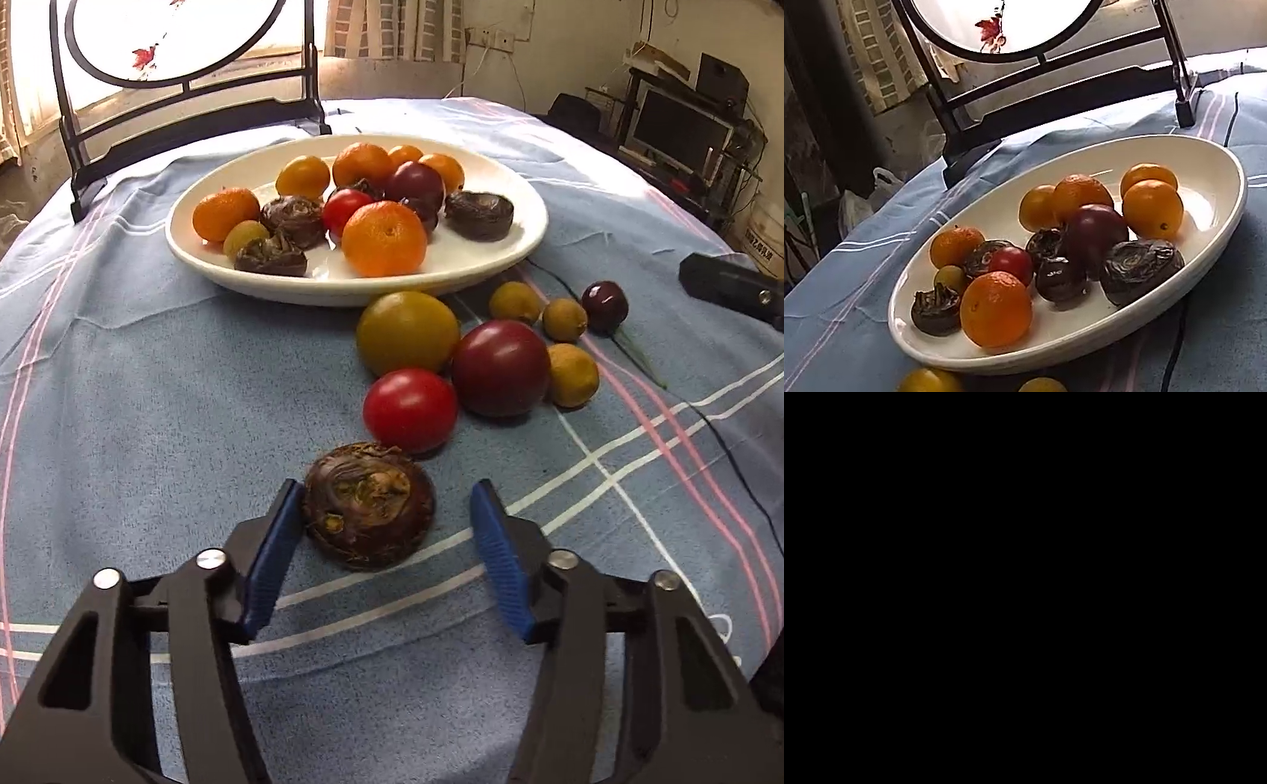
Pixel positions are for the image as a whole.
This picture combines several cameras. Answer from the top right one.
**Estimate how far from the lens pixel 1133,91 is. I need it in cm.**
approximately 57.0 cm

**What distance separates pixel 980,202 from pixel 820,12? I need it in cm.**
approximately 166.1 cm

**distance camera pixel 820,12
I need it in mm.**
approximately 1644 mm

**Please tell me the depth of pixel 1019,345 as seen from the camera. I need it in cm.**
approximately 24.8 cm

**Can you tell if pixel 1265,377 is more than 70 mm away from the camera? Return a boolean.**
true

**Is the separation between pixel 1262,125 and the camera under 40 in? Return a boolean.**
true

